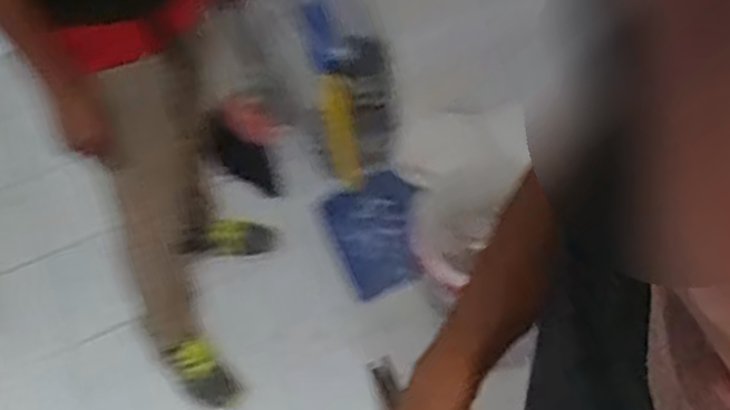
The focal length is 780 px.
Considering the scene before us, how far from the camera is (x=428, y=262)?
57.30 inches

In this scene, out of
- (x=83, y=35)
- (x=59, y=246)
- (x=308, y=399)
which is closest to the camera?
(x=83, y=35)

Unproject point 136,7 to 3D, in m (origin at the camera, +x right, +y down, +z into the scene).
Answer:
(-0.377, -0.326, 1.289)

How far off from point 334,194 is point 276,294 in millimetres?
304

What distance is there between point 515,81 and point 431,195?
0.710m

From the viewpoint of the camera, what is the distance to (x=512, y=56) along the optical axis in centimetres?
205.5

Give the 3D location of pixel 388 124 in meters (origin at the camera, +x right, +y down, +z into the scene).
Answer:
(0.057, -0.198, 1.918)

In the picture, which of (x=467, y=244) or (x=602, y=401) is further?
(x=467, y=244)

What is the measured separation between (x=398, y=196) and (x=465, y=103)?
1.138ft

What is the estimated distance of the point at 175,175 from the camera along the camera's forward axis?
1.691 meters

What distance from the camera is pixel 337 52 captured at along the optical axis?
169.7 cm

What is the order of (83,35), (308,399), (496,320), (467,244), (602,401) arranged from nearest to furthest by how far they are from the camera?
(602,401) < (496,320) < (83,35) < (467,244) < (308,399)

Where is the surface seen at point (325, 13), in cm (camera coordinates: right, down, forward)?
(-8.2, -40.3, 165.1)

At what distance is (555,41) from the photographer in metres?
2.089

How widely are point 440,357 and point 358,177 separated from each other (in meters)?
1.369

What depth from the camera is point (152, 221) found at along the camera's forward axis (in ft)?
5.520

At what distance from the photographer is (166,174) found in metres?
1.669

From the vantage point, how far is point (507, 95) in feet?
6.933

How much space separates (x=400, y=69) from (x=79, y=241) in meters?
0.874

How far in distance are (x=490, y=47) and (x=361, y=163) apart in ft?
1.488

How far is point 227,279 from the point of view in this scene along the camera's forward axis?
1.784m

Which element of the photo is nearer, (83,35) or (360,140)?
(83,35)

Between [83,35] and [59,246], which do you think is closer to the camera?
[83,35]
